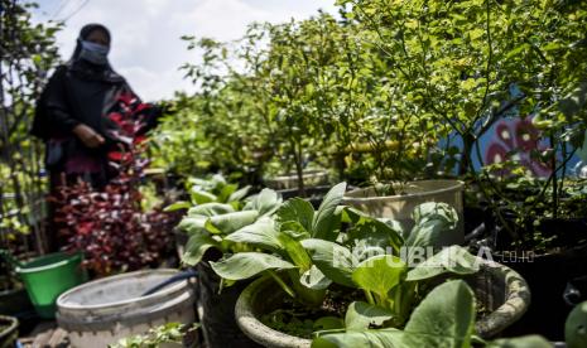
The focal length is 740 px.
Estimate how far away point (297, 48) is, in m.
2.334
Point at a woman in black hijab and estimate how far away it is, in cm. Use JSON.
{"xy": [82, 112], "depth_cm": 363.6}
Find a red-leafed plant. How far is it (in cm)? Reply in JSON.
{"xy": [116, 206], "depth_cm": 304.2}
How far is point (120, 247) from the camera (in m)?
3.002
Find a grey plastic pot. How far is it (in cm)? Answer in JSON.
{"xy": [410, 202], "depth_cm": 199.4}
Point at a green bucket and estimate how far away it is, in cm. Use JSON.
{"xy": [51, 279], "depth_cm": 311.1}
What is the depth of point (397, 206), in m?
2.002
